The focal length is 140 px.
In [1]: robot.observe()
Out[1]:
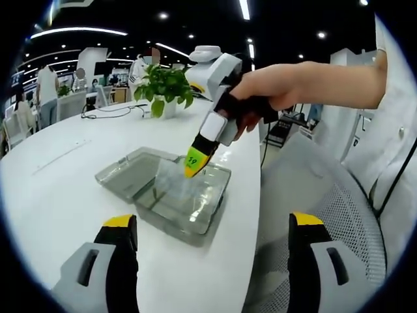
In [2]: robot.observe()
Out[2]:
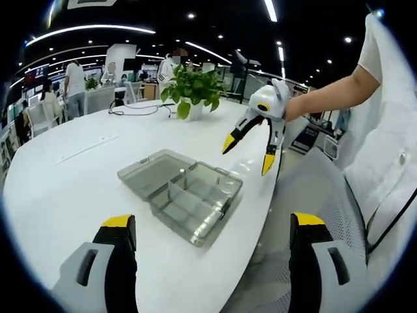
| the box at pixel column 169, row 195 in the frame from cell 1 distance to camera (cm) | 25 |
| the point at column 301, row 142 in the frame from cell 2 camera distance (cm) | 257 |
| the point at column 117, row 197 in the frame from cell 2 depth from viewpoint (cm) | 24 |
